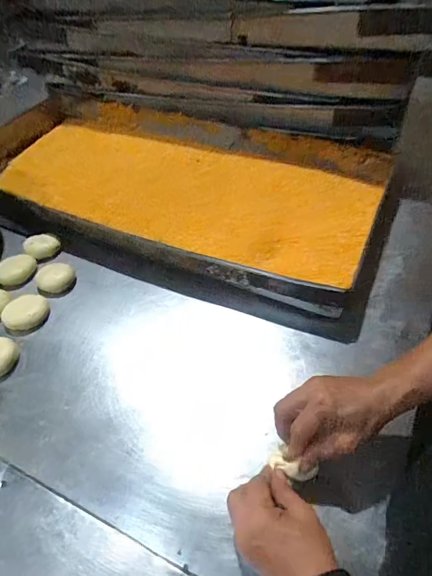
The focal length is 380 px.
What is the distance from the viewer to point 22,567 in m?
0.383

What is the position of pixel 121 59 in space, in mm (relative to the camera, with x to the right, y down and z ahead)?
(-201, -484, 834)

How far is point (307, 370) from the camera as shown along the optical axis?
1.678 feet

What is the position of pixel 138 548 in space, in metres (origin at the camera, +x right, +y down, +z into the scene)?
(-0.081, 0.271, 0.391)

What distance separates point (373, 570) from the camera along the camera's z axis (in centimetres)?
36.4

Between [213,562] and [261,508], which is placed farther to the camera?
[213,562]

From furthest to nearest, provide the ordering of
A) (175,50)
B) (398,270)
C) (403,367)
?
1. (175,50)
2. (398,270)
3. (403,367)

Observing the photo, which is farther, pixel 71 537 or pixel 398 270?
pixel 398 270

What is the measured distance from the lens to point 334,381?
0.382 m

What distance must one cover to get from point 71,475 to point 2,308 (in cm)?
27.9

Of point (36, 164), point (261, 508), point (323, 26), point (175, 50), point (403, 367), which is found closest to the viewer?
point (261, 508)

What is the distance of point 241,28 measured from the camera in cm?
69.0

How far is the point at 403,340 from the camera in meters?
0.528

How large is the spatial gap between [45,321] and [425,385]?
1.667 feet

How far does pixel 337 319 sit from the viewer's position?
542 mm

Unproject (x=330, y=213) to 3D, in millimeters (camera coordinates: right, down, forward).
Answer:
(202, -131, 683)

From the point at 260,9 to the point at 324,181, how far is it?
1.025 ft

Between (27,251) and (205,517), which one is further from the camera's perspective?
(27,251)

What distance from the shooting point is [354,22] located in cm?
66.3

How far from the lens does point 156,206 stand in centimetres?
70.8

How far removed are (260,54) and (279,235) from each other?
33.9 cm

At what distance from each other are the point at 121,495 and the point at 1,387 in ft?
0.743

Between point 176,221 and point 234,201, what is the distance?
0.117 meters
